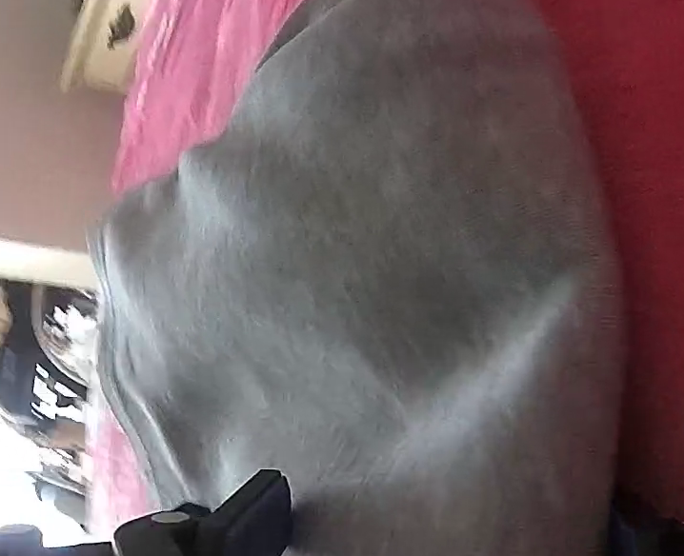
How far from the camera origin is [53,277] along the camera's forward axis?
1712 millimetres

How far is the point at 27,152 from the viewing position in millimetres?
1539

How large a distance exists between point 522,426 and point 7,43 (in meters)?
1.789

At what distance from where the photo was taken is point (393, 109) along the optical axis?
0.124 metres

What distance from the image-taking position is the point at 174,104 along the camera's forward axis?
50.9 centimetres

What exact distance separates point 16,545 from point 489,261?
0.265 ft

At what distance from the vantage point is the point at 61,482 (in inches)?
77.67

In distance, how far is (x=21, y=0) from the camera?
1573 mm

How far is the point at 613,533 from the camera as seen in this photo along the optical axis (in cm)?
9.3

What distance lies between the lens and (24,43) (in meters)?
1.564

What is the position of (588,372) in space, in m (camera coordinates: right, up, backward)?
(0.035, -0.013, -0.096)

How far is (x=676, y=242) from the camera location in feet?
0.357

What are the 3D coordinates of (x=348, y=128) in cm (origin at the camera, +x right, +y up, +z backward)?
(0.1, 2.8, -12.9)

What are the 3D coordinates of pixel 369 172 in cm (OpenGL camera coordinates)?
(0.5, 1.8, -12.4)

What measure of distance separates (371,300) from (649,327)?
0.048 meters
